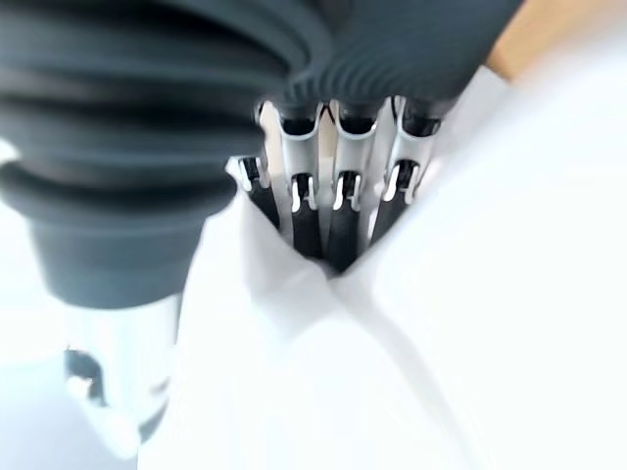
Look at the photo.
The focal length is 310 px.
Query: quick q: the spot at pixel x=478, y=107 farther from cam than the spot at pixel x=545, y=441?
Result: Yes
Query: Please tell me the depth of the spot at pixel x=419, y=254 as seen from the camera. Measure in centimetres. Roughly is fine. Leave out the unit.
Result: 12
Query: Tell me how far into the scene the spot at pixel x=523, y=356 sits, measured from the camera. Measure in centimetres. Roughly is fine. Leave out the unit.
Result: 11
